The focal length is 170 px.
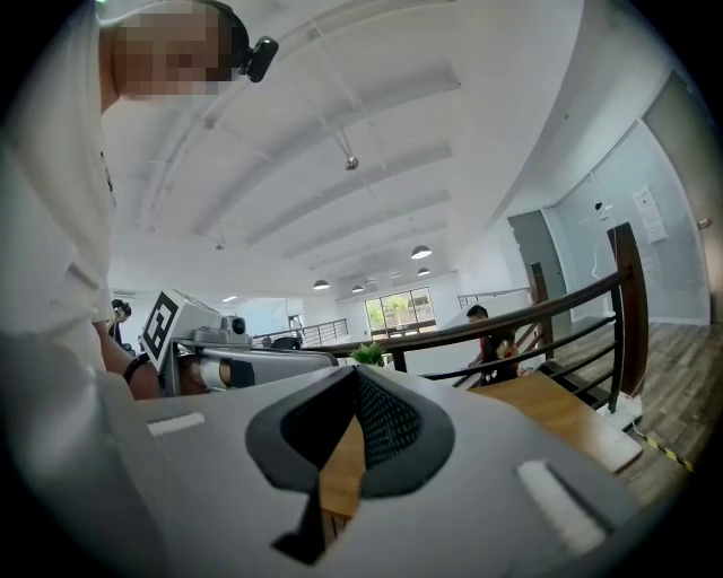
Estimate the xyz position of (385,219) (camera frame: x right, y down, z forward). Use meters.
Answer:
(0.789, -1.836, 4.676)

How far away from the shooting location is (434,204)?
4257 millimetres

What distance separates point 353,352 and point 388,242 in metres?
5.36

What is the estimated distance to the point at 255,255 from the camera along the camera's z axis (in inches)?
200.20

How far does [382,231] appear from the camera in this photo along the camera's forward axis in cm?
530.1

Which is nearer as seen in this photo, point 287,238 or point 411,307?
point 287,238

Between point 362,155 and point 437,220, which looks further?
point 437,220

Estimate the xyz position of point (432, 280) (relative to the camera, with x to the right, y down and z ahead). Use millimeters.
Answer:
(2989, -129, 6584)

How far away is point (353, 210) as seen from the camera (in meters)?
4.22

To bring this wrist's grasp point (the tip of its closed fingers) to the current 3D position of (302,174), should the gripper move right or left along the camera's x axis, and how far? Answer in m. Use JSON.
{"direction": "left", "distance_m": 1.074}

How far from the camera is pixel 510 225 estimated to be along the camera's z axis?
8.814 ft

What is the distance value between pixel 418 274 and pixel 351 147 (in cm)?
527.2

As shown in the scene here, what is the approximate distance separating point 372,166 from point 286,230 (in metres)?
2.81

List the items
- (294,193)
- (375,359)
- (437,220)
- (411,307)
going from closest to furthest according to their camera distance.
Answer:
(375,359) < (294,193) < (437,220) < (411,307)

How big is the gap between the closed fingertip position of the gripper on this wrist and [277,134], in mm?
3162

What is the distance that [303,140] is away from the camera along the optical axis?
7.022 feet

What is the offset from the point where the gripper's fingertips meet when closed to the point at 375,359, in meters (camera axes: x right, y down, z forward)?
(0.091, 0.311, 0.670)

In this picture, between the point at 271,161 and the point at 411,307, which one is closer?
the point at 271,161

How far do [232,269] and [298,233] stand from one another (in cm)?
239.8

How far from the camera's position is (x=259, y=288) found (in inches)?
200.28

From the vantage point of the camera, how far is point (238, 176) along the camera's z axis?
2436 mm

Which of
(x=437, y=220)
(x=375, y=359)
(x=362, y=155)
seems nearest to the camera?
(x=375, y=359)

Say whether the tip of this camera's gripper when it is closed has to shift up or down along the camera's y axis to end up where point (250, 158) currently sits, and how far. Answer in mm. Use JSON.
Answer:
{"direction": "up", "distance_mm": 2129}

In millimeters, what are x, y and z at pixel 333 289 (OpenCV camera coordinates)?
(-973, 234, 6759)

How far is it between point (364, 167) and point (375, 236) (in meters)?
2.58

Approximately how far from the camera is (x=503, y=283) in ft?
9.47

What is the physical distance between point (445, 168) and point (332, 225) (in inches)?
125.85
